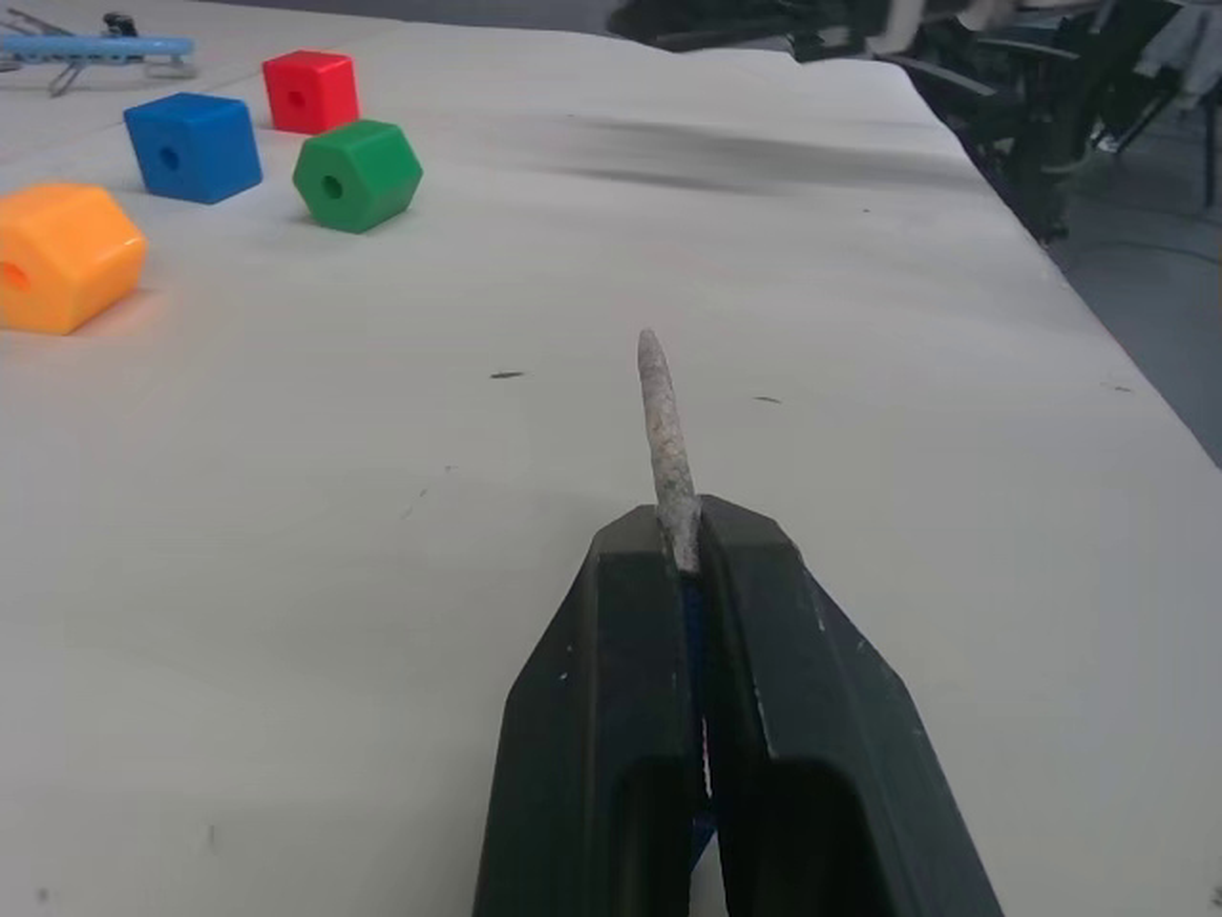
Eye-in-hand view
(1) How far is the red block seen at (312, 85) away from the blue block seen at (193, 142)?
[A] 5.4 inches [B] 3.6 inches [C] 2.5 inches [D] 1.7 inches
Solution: [B]
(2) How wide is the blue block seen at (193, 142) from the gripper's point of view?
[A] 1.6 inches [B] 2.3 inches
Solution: [A]
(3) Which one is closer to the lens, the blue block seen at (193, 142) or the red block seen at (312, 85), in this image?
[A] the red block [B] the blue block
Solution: [B]
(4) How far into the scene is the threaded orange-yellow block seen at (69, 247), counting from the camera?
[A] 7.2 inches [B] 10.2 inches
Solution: [A]
